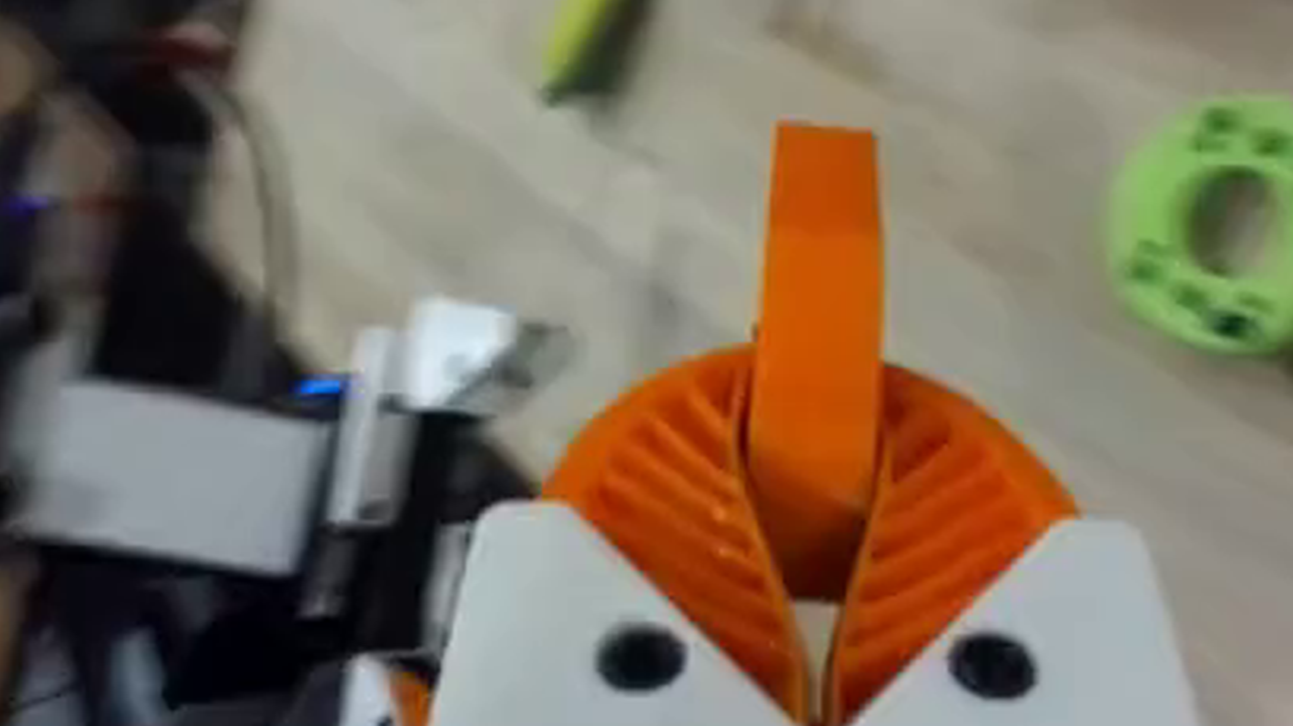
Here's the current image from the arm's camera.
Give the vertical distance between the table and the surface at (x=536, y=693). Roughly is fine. 35 centimetres.
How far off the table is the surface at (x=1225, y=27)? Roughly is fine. 0 centimetres.
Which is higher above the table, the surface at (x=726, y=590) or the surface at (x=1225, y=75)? The surface at (x=726, y=590).
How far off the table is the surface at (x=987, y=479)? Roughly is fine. 30 centimetres.
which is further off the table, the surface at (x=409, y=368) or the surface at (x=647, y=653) The surface at (x=647, y=653).
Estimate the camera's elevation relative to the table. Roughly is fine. 40 centimetres.
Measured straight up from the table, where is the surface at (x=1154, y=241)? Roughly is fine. 2 centimetres.
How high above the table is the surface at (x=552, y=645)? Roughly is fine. 35 centimetres.
